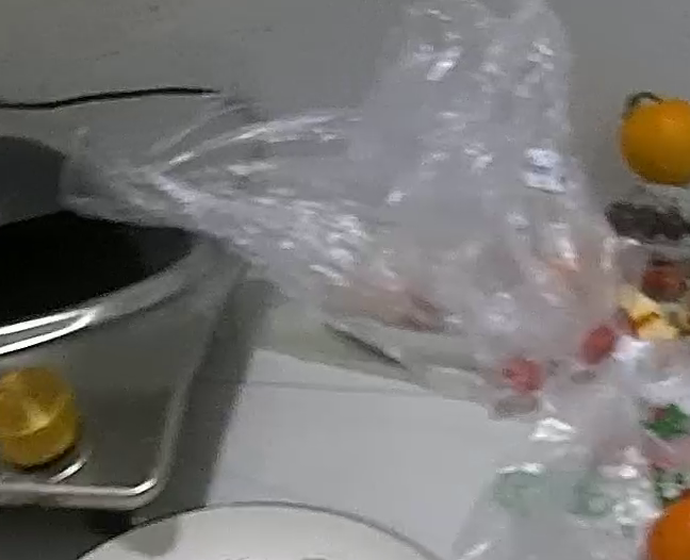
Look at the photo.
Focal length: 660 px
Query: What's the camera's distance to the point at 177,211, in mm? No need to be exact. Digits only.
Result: 440
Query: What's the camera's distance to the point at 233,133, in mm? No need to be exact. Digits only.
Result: 534
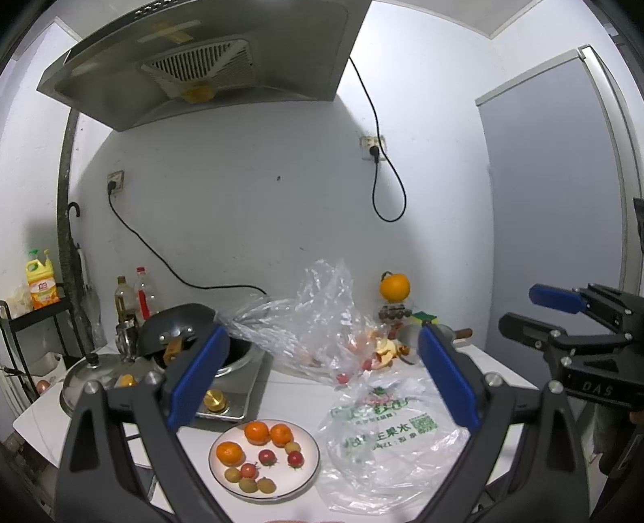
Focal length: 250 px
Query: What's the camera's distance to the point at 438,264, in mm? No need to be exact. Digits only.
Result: 886
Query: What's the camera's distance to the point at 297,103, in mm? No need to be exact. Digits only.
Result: 755
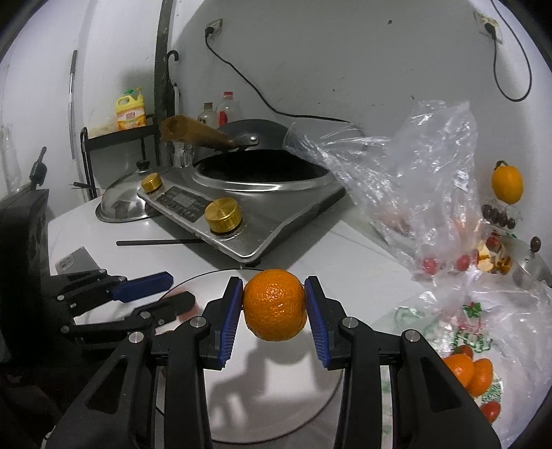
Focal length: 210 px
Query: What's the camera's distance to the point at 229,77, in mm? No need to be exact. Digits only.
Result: 650
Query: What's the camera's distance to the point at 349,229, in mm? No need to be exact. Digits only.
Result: 378
